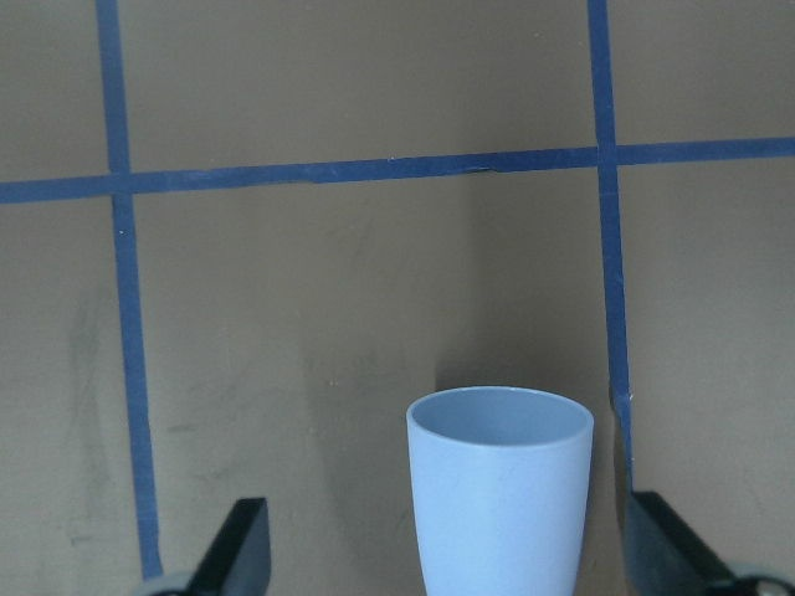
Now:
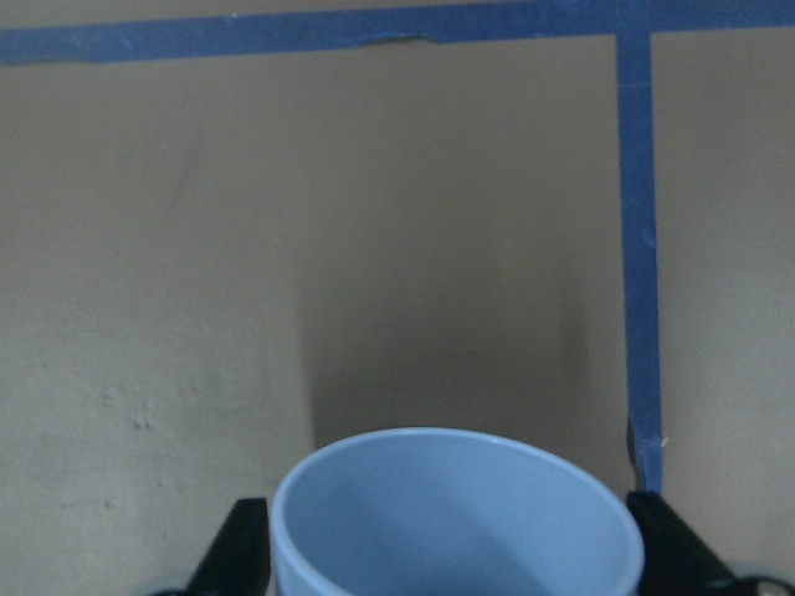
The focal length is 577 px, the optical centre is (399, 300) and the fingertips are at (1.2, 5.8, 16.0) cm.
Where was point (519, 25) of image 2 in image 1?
[545, 162]
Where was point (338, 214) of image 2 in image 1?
[446, 263]
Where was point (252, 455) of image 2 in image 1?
[392, 401]
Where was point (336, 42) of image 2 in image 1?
[446, 172]
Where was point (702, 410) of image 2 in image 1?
[652, 378]
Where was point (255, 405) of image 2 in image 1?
[395, 372]
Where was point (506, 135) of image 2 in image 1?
[538, 222]
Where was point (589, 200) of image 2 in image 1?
[584, 257]
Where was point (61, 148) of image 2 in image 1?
[295, 229]
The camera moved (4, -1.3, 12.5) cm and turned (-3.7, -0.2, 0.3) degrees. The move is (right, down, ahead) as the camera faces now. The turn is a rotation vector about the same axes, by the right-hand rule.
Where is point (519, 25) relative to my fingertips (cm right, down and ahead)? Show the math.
In image 1: (545, 162)
Lens distortion: small
Corrected for the turn = (545, 162) rotated by (3.7, 0.2, -0.3) degrees = (549, 121)
Shift in y = 121 − 25 = 96 px
Pixels from centre = 121 − 300 = -179 px
Depth = (focal length × move down − pixels from centre × move ahead) ÷ shift = (577 × (-1.3) − (-179) × 12.5) ÷ 96 = (-750.1 − (-2237.5)) ÷ 96 = 1487.4 ÷ 96 = 15.5 cm
Right of the camera = (x − centre x) × depth ÷ focal length = (519 − 399) × 15.5 ÷ 577 = 3.2 cm
Down from the camera = (y − centre y) × depth ÷ focal length = (25 − 300) × 15.5 ÷ 577 = -7.4 cm
From the fingertips = (right, down, depth) − fingertips = (3.2, -7.4, 15.5) − (1.2, 5.8, 16.0) = (2.0, -13.2, -0.5) cm
Is that point where the fingertips would close? no
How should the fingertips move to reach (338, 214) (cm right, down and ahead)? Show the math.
In image 1: (446, 263)
Lens distortion: small
Corrected for the turn = (446, 263) rotated by (3.7, 0.2, -0.3) degrees = (448, 225)
Shift in x = 448 − 338 = 110 px
Pixels from centre = 448 − 399 = 49 px
Depth = (focal length × move right − pixels from centre × move ahead) ÷ shift = (577 × 4 − 49 × 12.5) ÷ 110 = (2308 − 612.5) ÷ 110 = 1695.5 ÷ 110 = 15.4 cm
Right of the camera = (x − centre x) × depth ÷ focal length = (338 − 399) × 15.4 ÷ 577 = -1.6 cm
Down from the camera = (y − centre y) × depth ÷ focal length = (214 − 300) × 15.4 ÷ 577 = -2.3 cm
From the fingertips = (right, down, depth) − fingertips = (-1.6, -2.3, 15.4) − (1.2, 5.8, 16.0) = (-2.8, -8.1, -0.6) cm
Is that point where the fingertips would close? no
